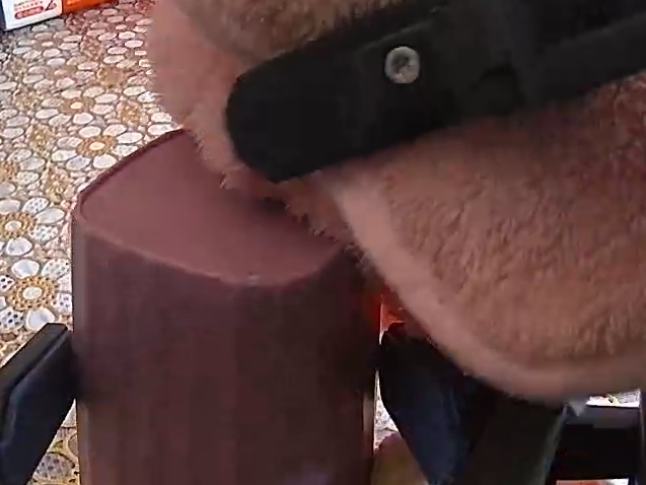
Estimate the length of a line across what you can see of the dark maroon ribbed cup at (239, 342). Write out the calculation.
True size ≈ 5.0 cm
Opposite edges: (73, 346), (375, 340)
Size in the image = √((375 − 73)² + (346 − 340)²) = 302 px
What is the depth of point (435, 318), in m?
0.093
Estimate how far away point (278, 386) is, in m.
0.110
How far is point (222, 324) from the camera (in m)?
0.106
